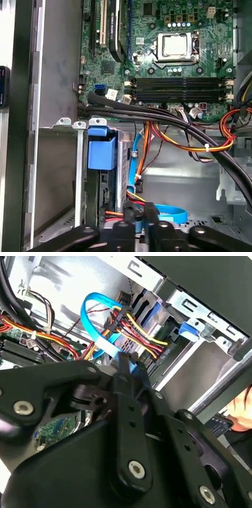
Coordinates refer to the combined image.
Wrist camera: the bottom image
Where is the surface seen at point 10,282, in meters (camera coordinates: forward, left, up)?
(0.217, 0.126, 0.109)

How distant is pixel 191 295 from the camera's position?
146mm

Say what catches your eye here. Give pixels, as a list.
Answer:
- looped blue ribbon cable [84, 317]

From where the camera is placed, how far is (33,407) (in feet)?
0.228

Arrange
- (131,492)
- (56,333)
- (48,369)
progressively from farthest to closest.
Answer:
(56,333), (48,369), (131,492)

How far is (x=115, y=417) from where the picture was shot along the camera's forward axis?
8.5 centimetres

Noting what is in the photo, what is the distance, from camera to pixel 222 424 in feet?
1.701

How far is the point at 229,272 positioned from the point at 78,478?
15.1 centimetres

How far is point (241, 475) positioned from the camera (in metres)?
0.091

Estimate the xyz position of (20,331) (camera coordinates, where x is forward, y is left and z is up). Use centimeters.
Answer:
(29.5, 15.5, 7.4)

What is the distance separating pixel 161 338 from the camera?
0.617 feet

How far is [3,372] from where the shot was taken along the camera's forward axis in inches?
3.02

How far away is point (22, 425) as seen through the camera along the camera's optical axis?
6.3 cm

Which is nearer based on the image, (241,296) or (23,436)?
(23,436)

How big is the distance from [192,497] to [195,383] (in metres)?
0.205

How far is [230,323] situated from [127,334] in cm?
8.1

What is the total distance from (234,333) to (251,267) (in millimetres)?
48

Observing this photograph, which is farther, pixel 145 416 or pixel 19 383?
pixel 145 416
